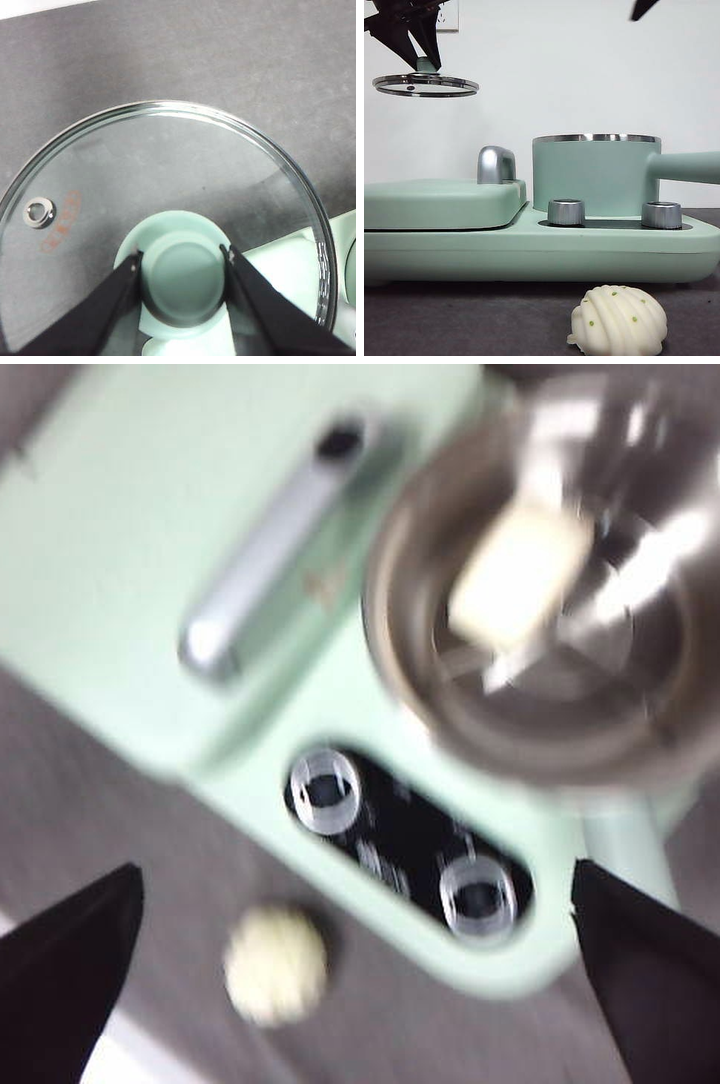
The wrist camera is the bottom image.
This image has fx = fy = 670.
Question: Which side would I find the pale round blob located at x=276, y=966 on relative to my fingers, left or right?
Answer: Left

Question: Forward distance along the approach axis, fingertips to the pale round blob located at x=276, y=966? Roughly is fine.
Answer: Approximately 0.18 m

